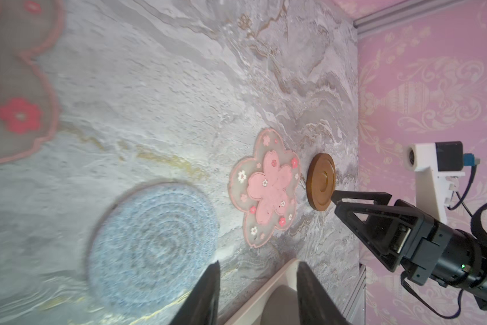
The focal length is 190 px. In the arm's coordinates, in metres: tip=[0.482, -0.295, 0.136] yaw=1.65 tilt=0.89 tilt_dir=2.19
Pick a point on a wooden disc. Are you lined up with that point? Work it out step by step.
Wooden disc: pixel (320, 180)
Where the gripper would land if lowered straight down: (162, 218)
Gap right in the picture ~ 0.308 m
Gap up in the picture ~ -0.001 m
Picture right, in the arm's axes = (cos(yaw), sin(yaw)) = (cos(1.65), sin(1.65)) = (-0.079, 0.997)
Picture up, in the arm's axes = (-sin(yaw), cos(yaw)) = (-0.997, -0.079)
Move = gap right * picture right + gap up * picture up = 0.308 * (-0.079, 0.997) + (-0.001) * (-0.997, -0.079) = (-0.023, 0.307) m
Goal = tip + move = (0.482, -0.295) + (-0.023, 0.307) = (0.459, 0.012) m
Distance to move = sqrt((-0.023)**2 + 0.307**2) = 0.308 m
Lined up (within 0.02 m)? 0.308 >= 0.02, so no
